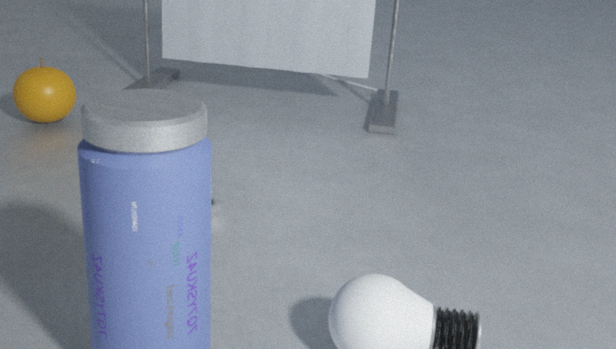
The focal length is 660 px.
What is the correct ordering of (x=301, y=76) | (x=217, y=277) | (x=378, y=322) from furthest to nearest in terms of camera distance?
(x=301, y=76)
(x=217, y=277)
(x=378, y=322)

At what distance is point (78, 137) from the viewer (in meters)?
0.675

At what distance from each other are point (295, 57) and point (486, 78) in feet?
1.252

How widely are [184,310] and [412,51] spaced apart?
0.971 meters

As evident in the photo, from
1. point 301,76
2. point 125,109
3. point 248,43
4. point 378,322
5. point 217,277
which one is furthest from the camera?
point 301,76

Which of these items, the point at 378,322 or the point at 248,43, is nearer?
the point at 378,322

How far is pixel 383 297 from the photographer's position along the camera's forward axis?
0.344m

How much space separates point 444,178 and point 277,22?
29.5 cm

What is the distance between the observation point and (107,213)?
0.287 metres

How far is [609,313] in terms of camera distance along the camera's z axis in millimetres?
431

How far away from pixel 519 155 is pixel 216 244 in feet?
1.237

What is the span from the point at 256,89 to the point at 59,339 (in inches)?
22.19

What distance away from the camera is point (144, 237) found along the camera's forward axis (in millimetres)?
290

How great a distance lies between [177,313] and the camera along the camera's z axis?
311 millimetres

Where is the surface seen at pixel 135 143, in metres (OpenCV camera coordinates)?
(-0.072, -0.013, 0.275)

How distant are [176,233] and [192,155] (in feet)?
0.117

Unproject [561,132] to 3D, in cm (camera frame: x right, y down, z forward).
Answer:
(30.8, -5.1, 79.5)

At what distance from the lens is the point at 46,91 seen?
678mm

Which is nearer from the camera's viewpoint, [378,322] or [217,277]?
[378,322]

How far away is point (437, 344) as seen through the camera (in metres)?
0.349

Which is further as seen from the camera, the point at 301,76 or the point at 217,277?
the point at 301,76

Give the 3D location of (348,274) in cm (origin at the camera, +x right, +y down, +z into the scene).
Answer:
(2.8, 6.9, 45.5)

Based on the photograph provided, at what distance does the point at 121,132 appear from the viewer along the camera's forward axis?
273 millimetres
